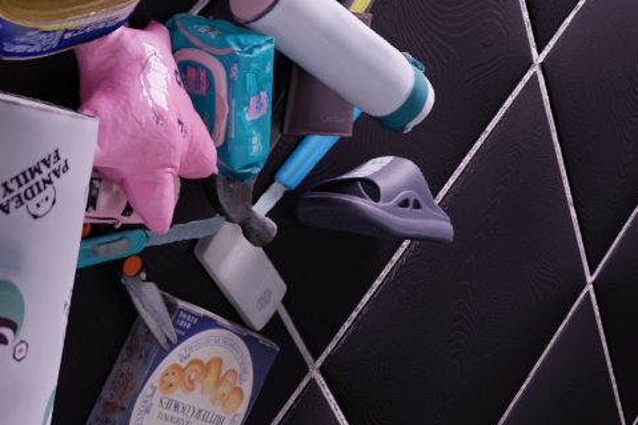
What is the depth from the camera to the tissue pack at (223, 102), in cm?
104.0
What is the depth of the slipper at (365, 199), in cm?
128.7
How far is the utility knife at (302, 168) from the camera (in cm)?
122.8
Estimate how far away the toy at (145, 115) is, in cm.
95.8
